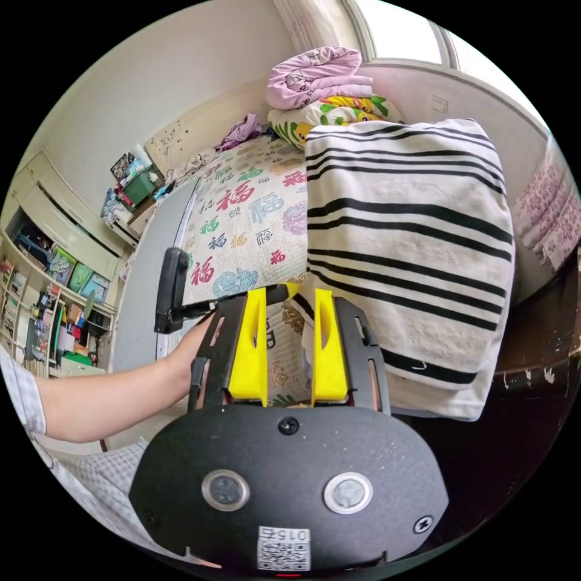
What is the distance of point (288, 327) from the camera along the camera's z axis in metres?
0.388

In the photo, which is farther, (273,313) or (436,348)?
(273,313)

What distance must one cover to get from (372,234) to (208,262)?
548 millimetres

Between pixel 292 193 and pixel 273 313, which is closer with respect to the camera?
pixel 273 313

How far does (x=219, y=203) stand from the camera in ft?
2.384

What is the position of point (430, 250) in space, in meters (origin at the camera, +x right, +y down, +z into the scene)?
(0.130, -0.040, 0.123)

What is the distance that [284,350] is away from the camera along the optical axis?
1.234ft

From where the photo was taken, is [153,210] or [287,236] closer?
[287,236]

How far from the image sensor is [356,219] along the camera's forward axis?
0.160 m

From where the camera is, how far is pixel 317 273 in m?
0.229

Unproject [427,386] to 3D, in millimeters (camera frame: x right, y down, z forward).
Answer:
(155, 103, 137)

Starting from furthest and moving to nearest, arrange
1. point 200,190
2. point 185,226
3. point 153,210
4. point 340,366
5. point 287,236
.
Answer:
1. point 153,210
2. point 200,190
3. point 185,226
4. point 287,236
5. point 340,366

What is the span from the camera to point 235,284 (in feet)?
1.586

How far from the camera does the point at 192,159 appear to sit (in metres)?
1.167

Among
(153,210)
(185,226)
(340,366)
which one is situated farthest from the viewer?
(153,210)

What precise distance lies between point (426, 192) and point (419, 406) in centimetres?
24.1

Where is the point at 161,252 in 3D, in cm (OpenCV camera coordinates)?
(-64.4, -21.1, 70.2)

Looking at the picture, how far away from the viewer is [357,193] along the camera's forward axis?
16.1 cm

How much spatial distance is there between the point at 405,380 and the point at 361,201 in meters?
0.205

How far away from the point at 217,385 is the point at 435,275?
181 mm

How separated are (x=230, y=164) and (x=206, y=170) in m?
0.319

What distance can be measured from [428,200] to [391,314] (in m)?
0.121

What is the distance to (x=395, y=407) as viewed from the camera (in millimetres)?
170
